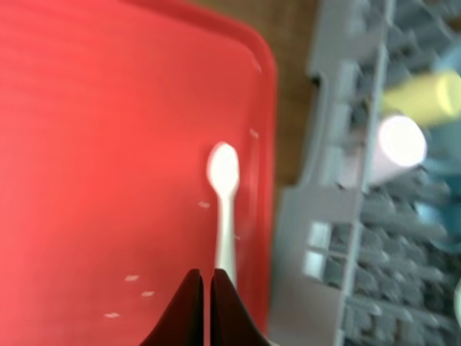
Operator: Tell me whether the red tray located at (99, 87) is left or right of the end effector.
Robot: left
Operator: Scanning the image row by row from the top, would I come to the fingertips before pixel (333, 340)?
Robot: yes
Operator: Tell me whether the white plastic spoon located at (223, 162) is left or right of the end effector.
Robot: right
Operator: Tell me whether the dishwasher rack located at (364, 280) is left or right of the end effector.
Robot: right
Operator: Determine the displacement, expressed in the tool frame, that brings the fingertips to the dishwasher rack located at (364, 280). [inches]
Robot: 7.9 inches to the right, then 8.9 inches down, then 9.0 inches forward
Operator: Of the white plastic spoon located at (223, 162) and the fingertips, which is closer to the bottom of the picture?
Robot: the fingertips
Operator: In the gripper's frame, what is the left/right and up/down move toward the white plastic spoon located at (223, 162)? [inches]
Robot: 0.6 inches to the right, then 2.4 inches down
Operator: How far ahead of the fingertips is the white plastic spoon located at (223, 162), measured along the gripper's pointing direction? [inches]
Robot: 8.9 inches
